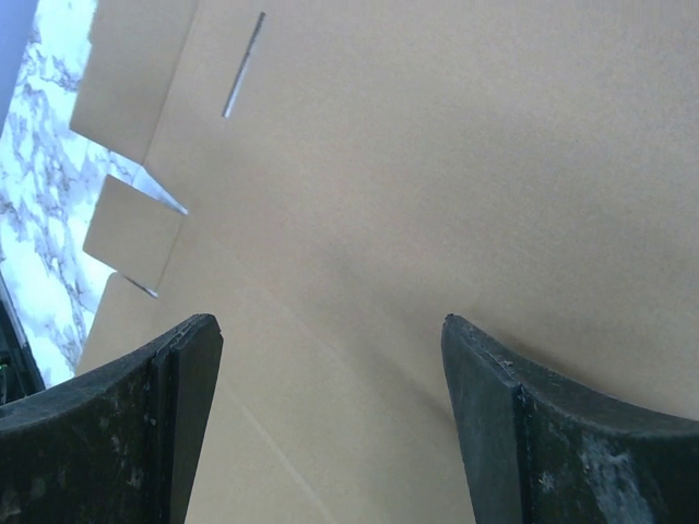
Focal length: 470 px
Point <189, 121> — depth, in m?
That's 0.293 m.
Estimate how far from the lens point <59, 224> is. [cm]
It's 40.7 cm away.
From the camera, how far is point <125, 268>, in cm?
It's about 32.7 cm away.
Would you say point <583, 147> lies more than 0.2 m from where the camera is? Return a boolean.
false
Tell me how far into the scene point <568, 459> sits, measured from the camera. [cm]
Estimated at 6.4 cm.
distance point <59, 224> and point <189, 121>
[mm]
Approximately 199 mm.
